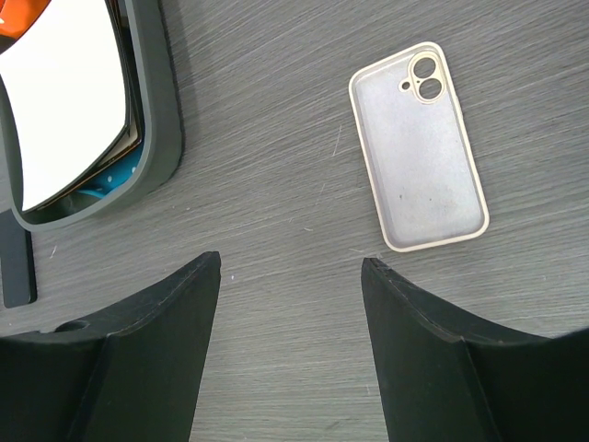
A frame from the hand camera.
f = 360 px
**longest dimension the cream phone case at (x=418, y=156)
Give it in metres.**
0.154

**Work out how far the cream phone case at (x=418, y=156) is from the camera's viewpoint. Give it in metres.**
0.278

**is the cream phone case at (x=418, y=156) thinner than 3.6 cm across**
No

